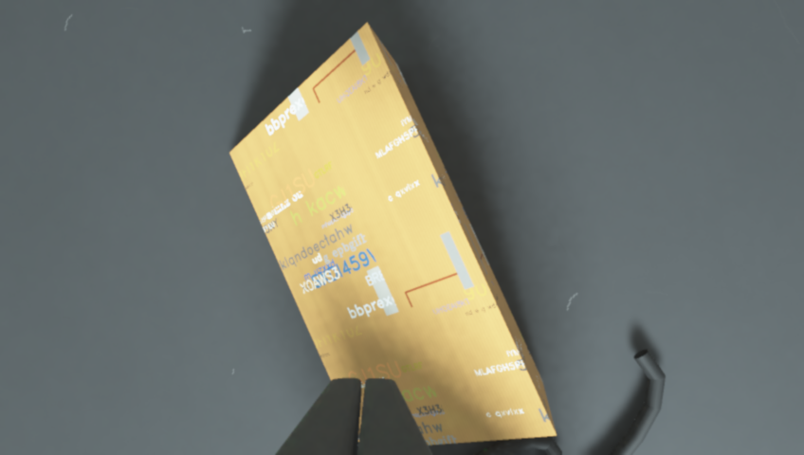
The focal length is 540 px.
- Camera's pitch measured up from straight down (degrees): 10°
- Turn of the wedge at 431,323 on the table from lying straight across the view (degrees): 65°
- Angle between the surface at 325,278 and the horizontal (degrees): 33°
